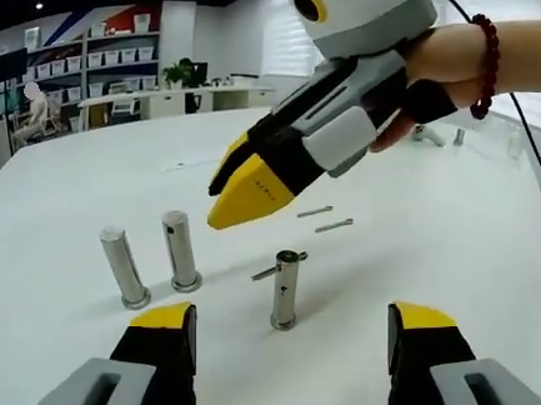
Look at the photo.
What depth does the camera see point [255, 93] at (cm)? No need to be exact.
307 cm
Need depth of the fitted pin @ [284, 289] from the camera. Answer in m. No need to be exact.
0.16 m
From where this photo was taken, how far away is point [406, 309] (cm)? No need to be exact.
9 cm
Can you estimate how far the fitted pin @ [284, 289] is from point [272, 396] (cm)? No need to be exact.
7 cm
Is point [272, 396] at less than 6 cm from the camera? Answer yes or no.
no
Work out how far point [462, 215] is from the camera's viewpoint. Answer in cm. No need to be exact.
33 cm
